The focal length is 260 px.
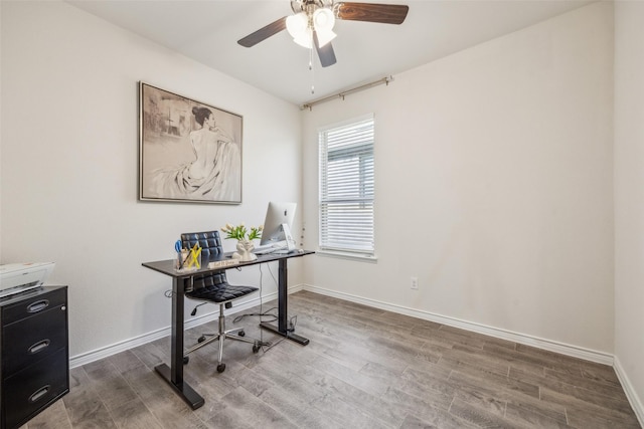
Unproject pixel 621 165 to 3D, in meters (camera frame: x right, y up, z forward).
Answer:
(2.08, 0.34, 1.84)

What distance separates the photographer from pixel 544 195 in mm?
2236

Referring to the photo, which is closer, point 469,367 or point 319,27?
point 319,27

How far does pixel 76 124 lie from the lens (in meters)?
2.02

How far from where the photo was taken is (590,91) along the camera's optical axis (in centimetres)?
206

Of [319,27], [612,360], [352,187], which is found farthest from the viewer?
[352,187]

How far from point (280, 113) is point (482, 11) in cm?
244

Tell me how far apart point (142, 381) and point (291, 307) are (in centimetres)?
165

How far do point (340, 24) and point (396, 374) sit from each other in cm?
281

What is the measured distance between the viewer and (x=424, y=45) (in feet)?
8.34

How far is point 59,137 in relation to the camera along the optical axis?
1.94m

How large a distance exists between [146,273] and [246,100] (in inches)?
86.9

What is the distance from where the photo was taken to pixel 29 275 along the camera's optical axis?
1573mm

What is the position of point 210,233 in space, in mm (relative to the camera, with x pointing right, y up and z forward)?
(-1084, -186, 2582)

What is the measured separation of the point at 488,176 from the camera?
2.50 meters

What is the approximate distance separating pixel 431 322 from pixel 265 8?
3280 millimetres

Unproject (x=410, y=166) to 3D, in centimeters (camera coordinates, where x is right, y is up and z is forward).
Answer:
(99, 54, 298)

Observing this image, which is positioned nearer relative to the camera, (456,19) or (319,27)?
(319,27)

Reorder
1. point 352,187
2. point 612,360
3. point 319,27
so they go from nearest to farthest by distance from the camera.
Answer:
point 319,27 → point 612,360 → point 352,187

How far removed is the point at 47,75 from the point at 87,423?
229 cm

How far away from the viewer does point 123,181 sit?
2254 mm

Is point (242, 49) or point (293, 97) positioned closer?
point (242, 49)

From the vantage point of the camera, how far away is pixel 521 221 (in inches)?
92.1
